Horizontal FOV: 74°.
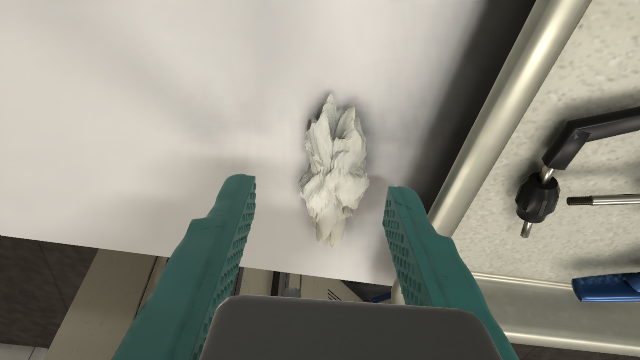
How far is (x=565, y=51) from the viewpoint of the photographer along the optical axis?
14.5cm

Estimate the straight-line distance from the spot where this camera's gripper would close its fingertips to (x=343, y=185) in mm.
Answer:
14

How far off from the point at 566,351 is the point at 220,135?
2204mm

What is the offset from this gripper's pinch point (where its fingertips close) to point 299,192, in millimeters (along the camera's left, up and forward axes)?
(9, 2, 21)

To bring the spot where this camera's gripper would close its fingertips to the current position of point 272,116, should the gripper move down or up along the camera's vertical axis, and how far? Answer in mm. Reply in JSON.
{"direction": "up", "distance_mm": 33}

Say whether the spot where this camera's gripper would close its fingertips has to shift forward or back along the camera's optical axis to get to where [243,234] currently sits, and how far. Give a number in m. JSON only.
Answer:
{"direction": "back", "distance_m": 0.026}

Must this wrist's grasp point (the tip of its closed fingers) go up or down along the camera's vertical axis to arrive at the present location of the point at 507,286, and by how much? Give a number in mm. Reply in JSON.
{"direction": "down", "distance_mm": 51}

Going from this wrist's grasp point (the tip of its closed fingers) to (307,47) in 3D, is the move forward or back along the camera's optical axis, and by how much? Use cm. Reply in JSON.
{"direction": "back", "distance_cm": 1.9}

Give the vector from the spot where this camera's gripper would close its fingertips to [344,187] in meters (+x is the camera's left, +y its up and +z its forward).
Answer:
(-0.010, 0.005, 0.010)

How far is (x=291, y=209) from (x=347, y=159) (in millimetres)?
51

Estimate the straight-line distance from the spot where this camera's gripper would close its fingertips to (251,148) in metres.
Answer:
0.039

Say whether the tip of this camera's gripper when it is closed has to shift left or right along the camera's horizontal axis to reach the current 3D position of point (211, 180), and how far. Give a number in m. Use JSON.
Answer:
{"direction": "left", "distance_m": 0.050}

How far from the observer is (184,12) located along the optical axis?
0.468 ft

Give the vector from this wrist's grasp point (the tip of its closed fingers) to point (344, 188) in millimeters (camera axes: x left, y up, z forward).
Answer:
(-10, 4, 10)

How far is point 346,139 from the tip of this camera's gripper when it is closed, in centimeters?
2.6

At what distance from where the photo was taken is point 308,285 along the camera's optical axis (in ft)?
3.491

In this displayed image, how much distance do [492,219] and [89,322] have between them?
2.378ft

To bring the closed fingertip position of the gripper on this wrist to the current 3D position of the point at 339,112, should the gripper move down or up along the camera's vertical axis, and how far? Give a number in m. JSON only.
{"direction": "up", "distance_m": 0.034}

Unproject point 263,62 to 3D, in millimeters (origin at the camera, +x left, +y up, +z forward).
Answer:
(20, 42, 154)

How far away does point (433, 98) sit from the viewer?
0.534ft
